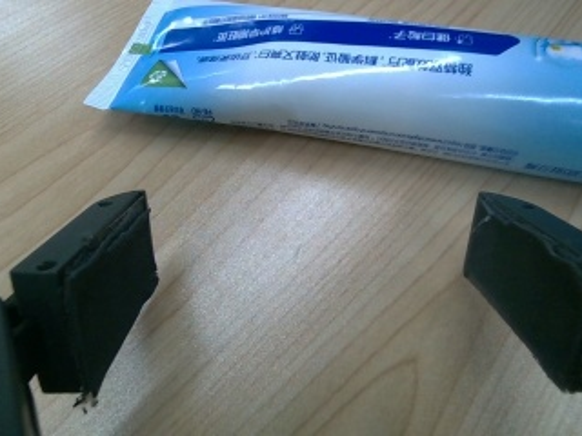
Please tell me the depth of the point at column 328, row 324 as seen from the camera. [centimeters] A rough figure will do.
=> 11 centimeters from the camera.
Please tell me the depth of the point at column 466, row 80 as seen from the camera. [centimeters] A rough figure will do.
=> 10 centimeters from the camera.
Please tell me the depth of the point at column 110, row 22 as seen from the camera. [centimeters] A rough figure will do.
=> 15 centimeters from the camera.
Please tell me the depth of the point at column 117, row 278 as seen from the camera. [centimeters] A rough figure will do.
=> 7 centimeters from the camera.
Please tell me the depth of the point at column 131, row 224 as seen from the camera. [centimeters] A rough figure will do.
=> 8 centimeters from the camera.
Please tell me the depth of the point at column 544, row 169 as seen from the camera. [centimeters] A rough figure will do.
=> 11 centimeters from the camera.
